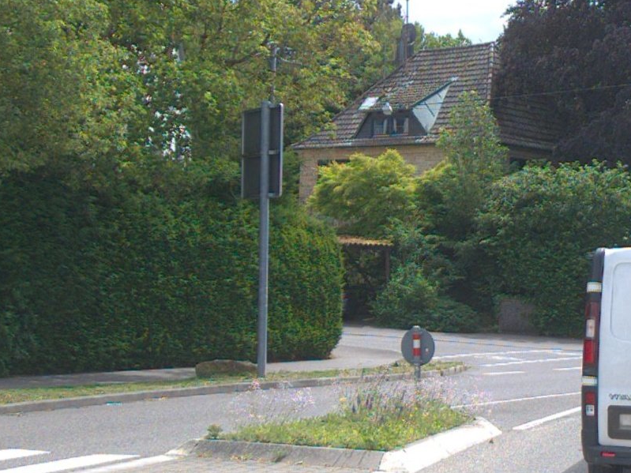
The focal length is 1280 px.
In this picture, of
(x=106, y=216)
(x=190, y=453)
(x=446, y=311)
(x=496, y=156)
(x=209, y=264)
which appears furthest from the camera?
(x=496, y=156)

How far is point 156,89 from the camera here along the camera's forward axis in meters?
24.1

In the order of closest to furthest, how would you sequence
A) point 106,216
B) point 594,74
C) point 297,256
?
point 106,216 < point 297,256 < point 594,74

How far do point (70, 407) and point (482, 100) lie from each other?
3699cm

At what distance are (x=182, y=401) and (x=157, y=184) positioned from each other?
4.38 metres

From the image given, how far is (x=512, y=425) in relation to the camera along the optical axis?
1498 centimetres

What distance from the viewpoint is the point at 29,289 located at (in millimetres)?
22152

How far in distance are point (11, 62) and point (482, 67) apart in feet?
129

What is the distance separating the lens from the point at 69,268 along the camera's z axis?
22912mm

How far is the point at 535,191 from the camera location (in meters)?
42.9

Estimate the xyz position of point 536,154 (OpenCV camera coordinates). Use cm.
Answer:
(905, -323, 5192)

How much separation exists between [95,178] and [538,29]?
1345 inches

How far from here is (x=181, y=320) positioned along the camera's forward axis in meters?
25.2

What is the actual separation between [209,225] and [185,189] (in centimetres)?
87

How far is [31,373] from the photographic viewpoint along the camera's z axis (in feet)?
74.2

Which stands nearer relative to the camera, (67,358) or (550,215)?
(67,358)

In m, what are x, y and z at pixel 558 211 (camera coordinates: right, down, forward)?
(8.12, -0.81, 42.20)

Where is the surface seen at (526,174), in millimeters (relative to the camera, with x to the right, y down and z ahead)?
(7207, -2045, 43353)

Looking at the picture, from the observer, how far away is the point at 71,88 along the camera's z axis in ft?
55.2

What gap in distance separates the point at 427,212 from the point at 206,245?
20.3 meters

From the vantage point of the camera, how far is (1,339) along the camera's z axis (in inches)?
856

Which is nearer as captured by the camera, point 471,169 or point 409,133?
point 471,169

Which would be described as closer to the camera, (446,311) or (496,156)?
(446,311)
